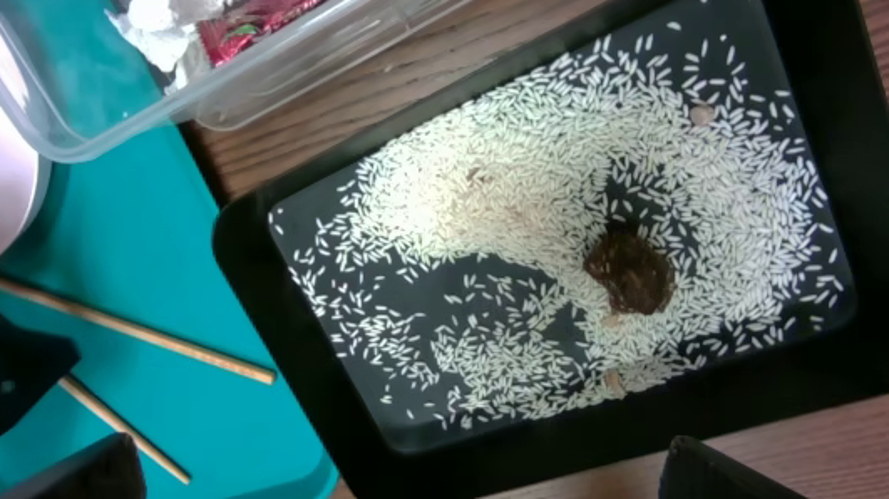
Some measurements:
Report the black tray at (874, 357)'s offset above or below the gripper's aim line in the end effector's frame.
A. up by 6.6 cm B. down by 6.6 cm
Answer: B. down by 6.6 cm
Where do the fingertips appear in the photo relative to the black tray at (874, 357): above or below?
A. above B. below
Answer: B. below
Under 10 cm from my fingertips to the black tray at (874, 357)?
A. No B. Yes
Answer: A. No
